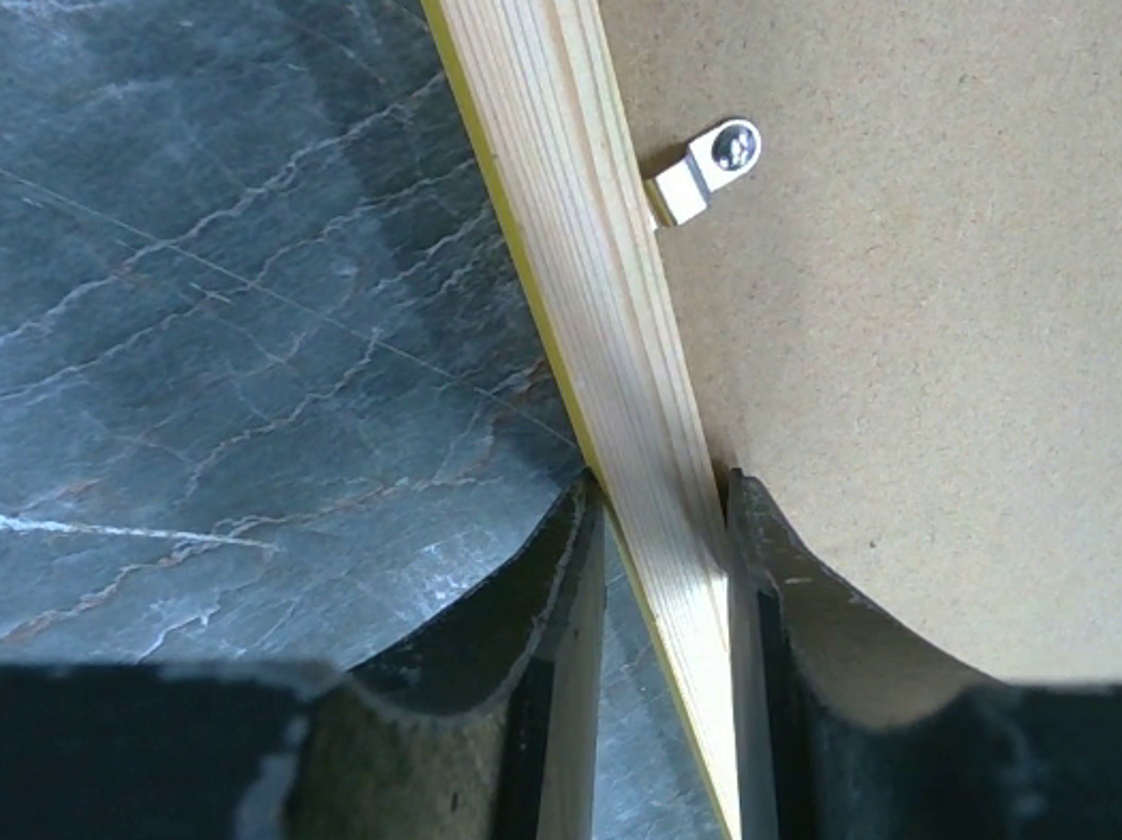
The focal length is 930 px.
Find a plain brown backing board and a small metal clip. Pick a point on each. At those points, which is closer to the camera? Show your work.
Plain brown backing board: at (1120, 287), depth ≈ 17.3 cm
Small metal clip: at (723, 152), depth ≈ 12.5 cm
Comparison: 12.5 < 17.3
Closer: small metal clip
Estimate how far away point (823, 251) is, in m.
0.14
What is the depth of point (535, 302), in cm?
12.7
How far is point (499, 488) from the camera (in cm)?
14.7
